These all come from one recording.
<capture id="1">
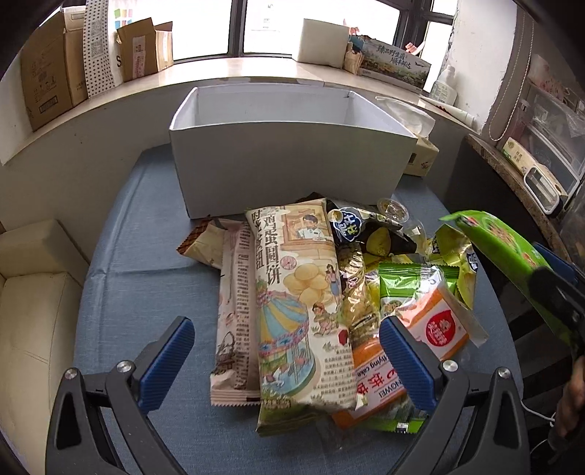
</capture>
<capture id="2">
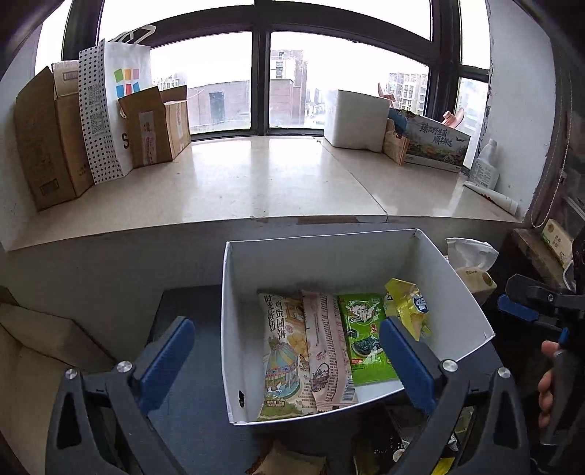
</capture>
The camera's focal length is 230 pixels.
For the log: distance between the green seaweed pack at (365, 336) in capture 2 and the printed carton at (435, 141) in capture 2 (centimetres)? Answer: ~62.8 centimetres
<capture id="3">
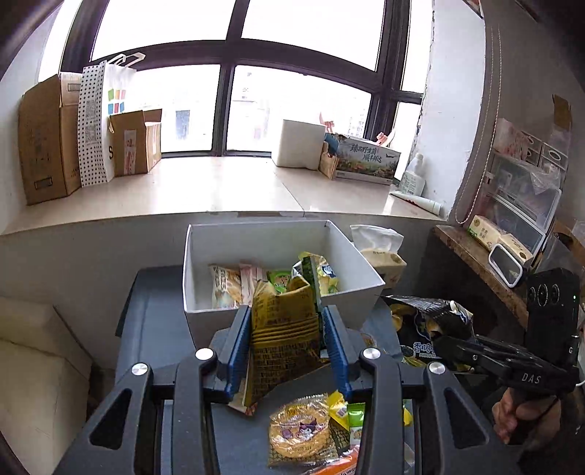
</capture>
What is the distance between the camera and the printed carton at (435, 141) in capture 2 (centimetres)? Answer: ~52.6 centimetres
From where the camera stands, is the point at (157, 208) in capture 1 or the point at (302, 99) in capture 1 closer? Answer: the point at (157, 208) in capture 1
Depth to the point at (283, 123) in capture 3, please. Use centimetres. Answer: ~68.2 centimetres
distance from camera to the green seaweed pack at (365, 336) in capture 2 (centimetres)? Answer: ~28.4 centimetres
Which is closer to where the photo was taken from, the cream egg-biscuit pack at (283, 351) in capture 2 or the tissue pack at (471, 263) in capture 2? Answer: the cream egg-biscuit pack
